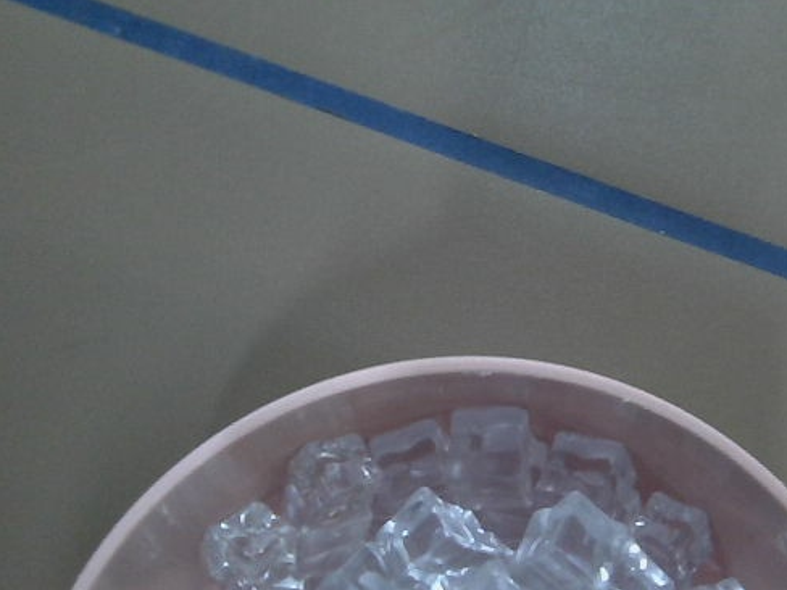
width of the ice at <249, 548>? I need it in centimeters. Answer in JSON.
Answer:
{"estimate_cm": 2.5}
